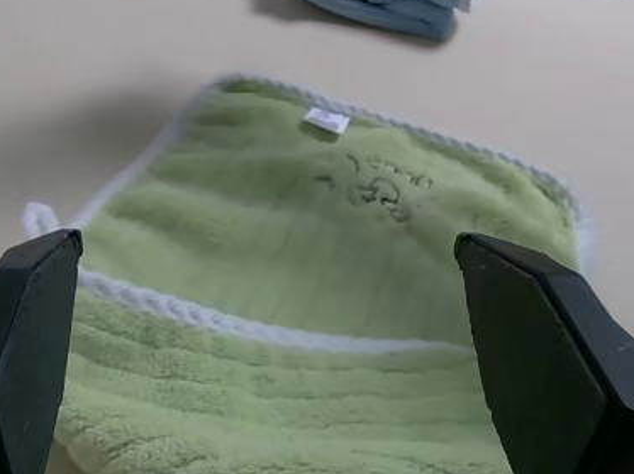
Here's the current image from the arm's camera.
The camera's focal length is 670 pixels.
Prompt: Report the depth value at the point at (22, 197). I need it in cm.
Response: 33

Prompt: What's the distance from my viewpoint to the point at (336, 61) (cm)?
Response: 49

Prompt: Roughly how much farther back than the point at (236, 424) is the point at (336, 109) (cm)?
Response: 18

Prompt: the camera and the point at (597, 398) less than 18 cm apart? Reply YES or NO.
Response: YES.

Prompt: What's the z-distance of the point at (253, 200) from the camera (cm)?
Response: 35

Prompt: Report the point-to-point distance between the point at (597, 398) and the point at (253, 200). I need it in cm.
Response: 27

